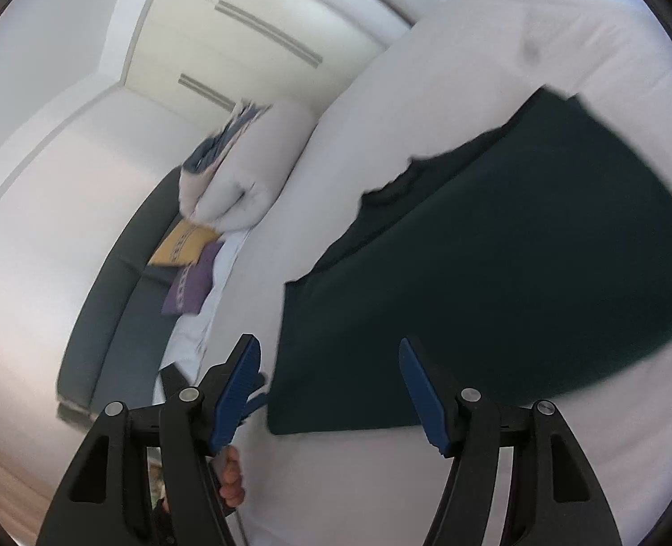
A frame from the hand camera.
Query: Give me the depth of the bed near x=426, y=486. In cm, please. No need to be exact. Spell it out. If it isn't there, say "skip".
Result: sixteen centimetres
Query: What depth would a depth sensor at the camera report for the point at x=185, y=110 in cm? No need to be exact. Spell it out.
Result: two hundred forty-four centimetres
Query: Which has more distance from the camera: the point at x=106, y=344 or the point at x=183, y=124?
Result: the point at x=183, y=124
